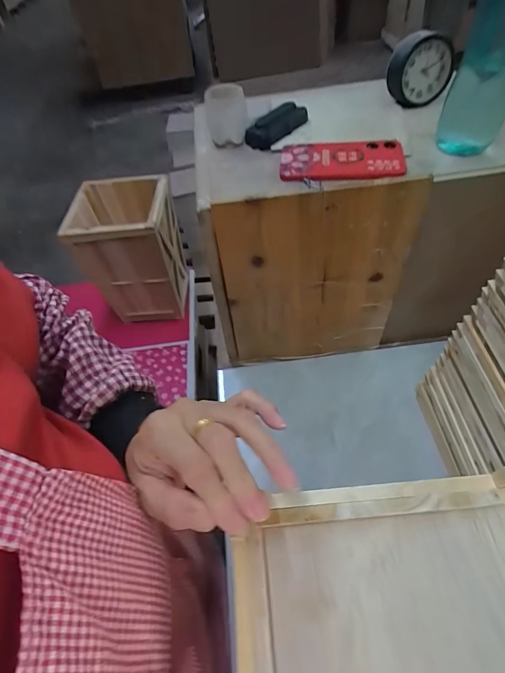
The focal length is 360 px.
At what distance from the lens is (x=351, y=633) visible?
0.206 meters

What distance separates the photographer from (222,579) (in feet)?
1.977

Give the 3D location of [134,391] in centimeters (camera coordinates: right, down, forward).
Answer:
(-10.5, 4.9, 32.2)

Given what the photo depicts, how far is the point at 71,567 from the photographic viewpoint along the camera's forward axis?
167mm

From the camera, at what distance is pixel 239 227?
47.6 centimetres

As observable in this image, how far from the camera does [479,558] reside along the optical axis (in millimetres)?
230

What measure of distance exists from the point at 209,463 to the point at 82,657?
0.327 ft

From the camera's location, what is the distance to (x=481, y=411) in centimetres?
48.7

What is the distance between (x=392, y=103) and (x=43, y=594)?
2.437 feet

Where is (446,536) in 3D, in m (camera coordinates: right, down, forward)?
(0.127, 0.130, 0.236)

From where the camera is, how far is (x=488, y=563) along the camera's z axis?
228mm

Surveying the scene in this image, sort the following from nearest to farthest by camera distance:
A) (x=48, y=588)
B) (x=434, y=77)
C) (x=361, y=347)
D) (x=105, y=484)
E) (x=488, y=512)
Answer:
(x=48, y=588) < (x=105, y=484) < (x=488, y=512) < (x=434, y=77) < (x=361, y=347)

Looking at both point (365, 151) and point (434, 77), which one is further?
point (434, 77)

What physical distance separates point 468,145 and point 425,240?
0.436ft

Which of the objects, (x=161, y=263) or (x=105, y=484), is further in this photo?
(x=161, y=263)

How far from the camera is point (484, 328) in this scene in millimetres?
456

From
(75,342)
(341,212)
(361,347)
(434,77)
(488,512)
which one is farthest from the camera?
(361,347)

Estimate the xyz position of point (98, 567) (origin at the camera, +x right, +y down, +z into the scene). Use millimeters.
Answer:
(-76, 114, 178)

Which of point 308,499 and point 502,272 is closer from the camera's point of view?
point 308,499

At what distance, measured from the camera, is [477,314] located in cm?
47.1

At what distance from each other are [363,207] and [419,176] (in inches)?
2.95

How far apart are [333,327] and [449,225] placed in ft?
0.808

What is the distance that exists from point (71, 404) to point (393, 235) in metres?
0.458
